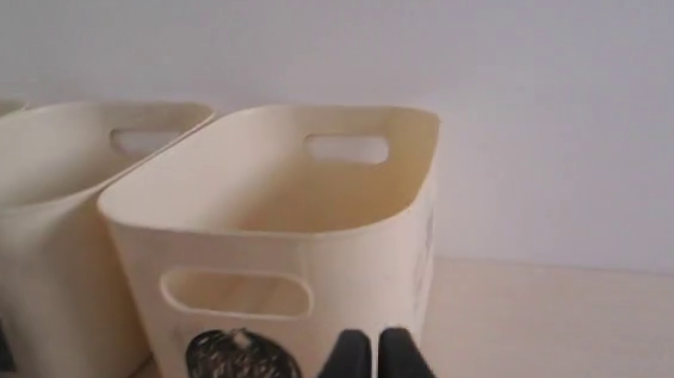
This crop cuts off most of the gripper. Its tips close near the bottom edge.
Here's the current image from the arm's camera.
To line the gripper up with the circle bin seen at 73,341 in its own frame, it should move 181 mm left and 124 mm down.
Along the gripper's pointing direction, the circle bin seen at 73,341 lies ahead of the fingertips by 207 mm.
